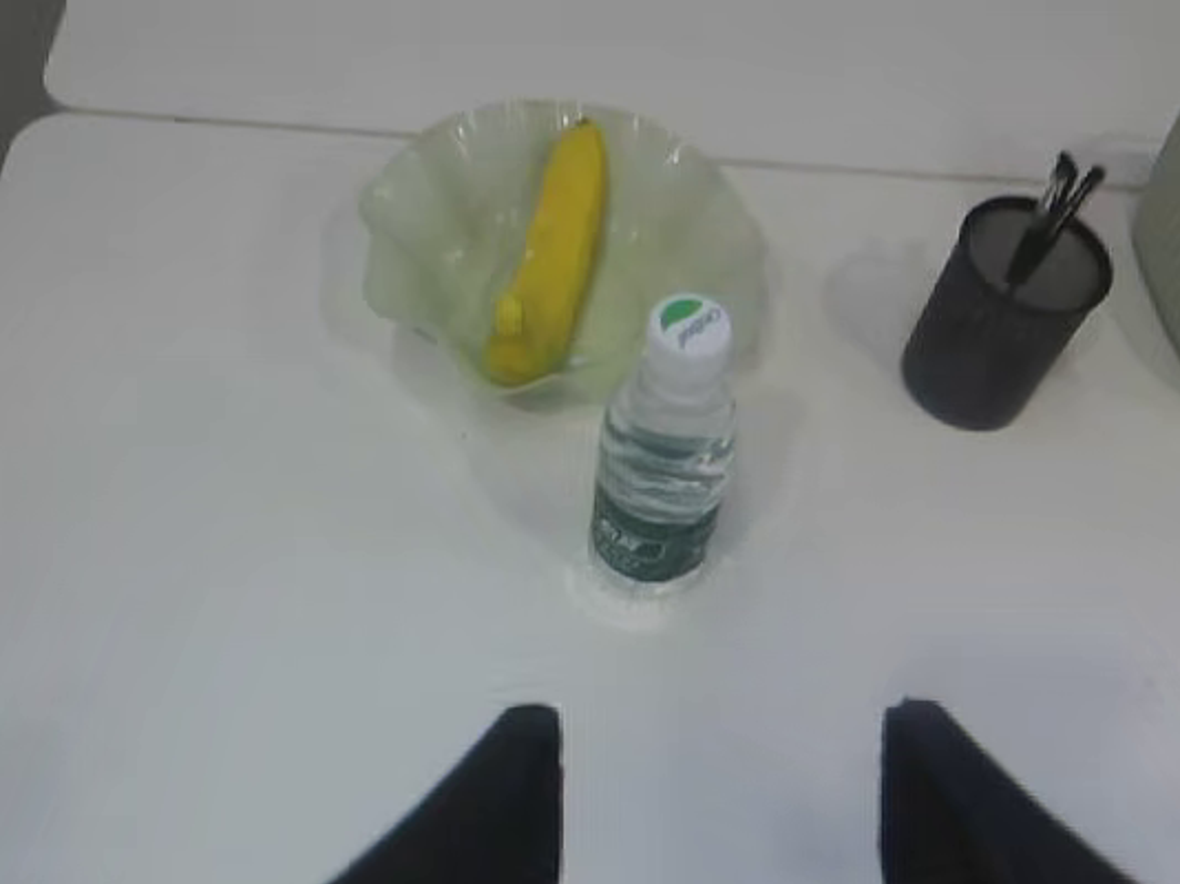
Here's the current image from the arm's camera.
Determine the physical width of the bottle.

I'd put it at 2.2in.

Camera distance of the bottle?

That's 17.2in.

